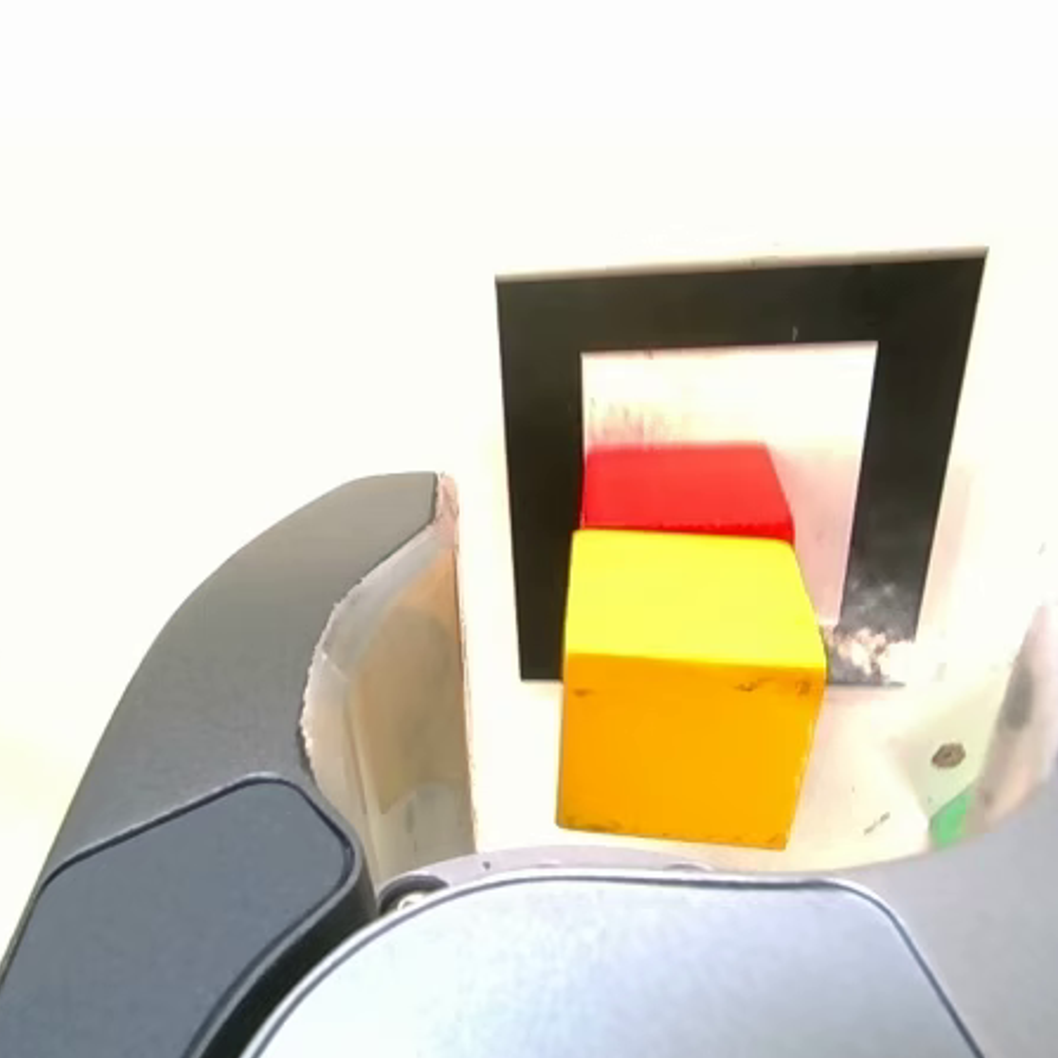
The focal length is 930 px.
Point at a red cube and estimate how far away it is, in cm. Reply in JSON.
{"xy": [661, 486], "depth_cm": 19.3}
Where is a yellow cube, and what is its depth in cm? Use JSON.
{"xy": [694, 644], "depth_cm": 14.7}
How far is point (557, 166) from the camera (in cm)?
18.5
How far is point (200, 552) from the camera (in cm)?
24.5
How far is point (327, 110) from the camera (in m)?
0.19
